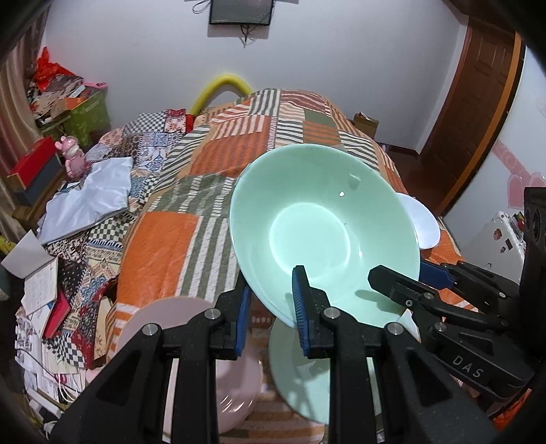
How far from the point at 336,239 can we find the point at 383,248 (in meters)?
0.040

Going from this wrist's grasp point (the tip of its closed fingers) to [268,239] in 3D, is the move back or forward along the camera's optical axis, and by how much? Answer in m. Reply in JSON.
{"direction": "forward", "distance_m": 0.019}

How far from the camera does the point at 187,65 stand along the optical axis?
107.0cm

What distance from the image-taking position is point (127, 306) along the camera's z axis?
8.47 inches

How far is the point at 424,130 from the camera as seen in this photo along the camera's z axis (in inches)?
70.05

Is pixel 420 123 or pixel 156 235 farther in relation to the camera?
pixel 420 123

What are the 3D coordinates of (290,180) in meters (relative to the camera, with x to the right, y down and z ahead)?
(0.013, -0.030, 0.156)

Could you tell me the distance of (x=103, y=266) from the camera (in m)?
0.423

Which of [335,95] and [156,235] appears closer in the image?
[156,235]

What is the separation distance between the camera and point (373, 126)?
1362 millimetres

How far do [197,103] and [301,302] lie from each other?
63.59 inches

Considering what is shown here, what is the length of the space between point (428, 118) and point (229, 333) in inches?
103.13

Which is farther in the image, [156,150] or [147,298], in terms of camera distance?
[156,150]

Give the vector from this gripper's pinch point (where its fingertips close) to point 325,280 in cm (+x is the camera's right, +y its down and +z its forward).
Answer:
(3.9, 1.0, 1.9)

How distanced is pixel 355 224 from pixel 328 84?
5.393ft

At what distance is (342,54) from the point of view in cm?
115.4

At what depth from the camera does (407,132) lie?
179.5cm

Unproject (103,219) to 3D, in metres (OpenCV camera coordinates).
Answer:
(-0.488, -0.003, 0.455)

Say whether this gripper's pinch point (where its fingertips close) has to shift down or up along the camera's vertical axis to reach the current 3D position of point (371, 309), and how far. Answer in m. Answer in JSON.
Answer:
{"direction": "down", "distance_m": 0.029}

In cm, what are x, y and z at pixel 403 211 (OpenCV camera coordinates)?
(10.4, -0.8, 14.4)

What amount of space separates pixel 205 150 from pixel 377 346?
1.741 ft

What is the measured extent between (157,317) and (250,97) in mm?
750

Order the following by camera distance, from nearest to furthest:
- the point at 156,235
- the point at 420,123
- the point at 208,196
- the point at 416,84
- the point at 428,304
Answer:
the point at 428,304
the point at 156,235
the point at 208,196
the point at 416,84
the point at 420,123

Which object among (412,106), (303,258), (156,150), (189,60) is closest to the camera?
(303,258)

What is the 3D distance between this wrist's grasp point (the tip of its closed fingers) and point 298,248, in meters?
0.034

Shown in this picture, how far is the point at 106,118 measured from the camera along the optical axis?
109.8 centimetres

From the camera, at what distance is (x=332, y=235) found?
6.54 inches
